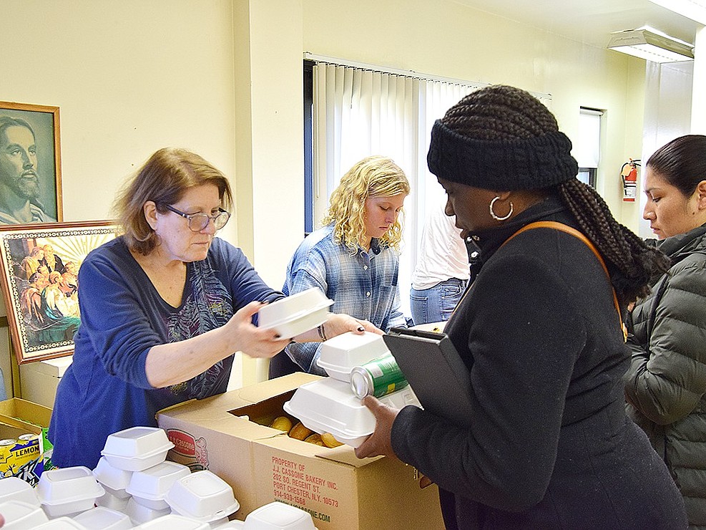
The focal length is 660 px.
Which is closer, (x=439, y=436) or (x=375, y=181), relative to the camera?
(x=439, y=436)

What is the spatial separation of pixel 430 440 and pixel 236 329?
54 cm

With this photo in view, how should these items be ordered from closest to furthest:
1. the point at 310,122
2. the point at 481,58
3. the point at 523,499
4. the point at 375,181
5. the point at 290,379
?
the point at 523,499, the point at 290,379, the point at 375,181, the point at 310,122, the point at 481,58

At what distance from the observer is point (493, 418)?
1022mm

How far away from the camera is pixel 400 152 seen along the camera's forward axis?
497 centimetres

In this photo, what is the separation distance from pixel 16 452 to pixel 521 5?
4.99 metres

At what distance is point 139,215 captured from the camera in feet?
5.69

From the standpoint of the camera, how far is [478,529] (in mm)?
1181

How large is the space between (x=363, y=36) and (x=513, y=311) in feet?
13.3

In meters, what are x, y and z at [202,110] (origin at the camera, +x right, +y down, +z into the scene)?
(-0.86, -0.88, 3.78)

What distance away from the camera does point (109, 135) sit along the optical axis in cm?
336

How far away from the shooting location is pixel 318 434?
5.17 feet

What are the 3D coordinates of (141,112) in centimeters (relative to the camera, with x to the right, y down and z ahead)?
(-111, -80, 349)

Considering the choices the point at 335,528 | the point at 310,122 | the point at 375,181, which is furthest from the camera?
the point at 310,122

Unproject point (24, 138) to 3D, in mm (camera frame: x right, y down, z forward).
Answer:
(-1499, -577, 3016)

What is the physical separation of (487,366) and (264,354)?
63 centimetres

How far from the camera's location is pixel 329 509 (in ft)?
4.28

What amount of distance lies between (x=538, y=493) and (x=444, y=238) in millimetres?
3177

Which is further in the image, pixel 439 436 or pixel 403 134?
pixel 403 134

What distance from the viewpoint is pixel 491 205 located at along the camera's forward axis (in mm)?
1122

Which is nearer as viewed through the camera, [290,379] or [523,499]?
[523,499]

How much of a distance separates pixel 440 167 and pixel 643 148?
6077 millimetres

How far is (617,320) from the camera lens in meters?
1.13
